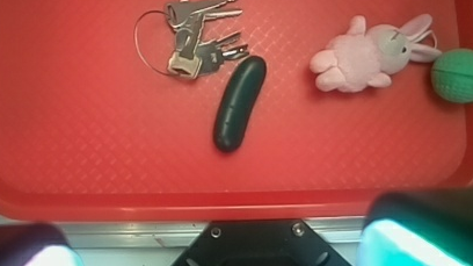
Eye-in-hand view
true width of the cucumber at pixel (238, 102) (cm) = 2.3
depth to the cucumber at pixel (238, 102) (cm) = 27.3
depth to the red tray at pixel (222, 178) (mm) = 288
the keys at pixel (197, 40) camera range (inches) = 11.2
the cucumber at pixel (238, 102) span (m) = 0.071
